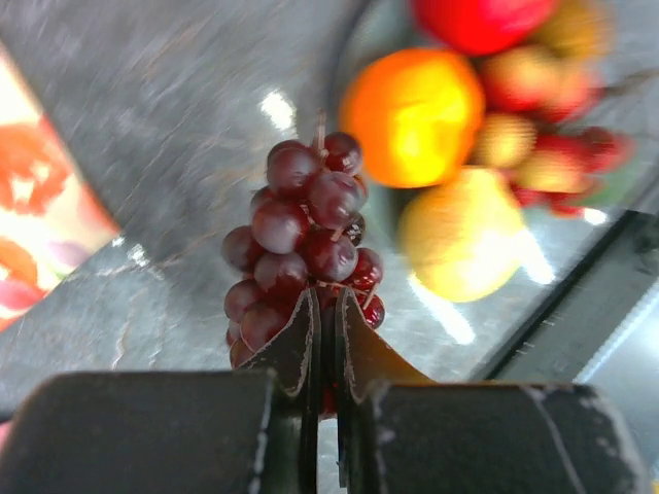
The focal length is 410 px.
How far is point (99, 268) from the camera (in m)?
0.242
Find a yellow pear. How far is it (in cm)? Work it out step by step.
Pixel: (460, 231)
Edges: (412, 268), (518, 207)
Size in pixels = √((518 - 412)² + (268 - 207)²) = 122 px
Real size ≈ 7.7 cm
Distance = focal length · real size / size in pixels = 410 · 7.7 / 122 = 25.9 cm
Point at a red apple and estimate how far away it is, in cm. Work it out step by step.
Pixel: (520, 76)
Edges: (517, 47), (526, 110)
Size in pixels = √((526 - 517)² + (110 - 47)²) = 64 px
Real size ≈ 3.7 cm
Distance = focal length · real size / size in pixels = 410 · 3.7 / 64 = 23.7 cm
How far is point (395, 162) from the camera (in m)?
0.219
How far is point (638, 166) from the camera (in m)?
0.436
